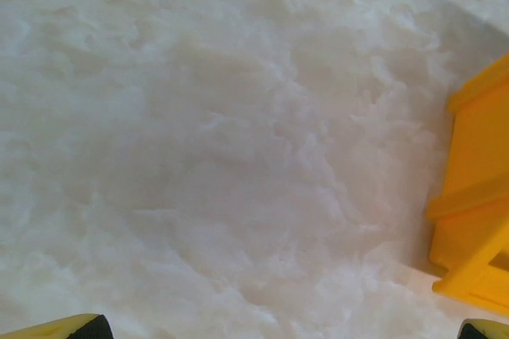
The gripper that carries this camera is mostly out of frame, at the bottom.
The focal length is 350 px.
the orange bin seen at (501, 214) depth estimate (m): 0.182
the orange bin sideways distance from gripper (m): right by 0.114
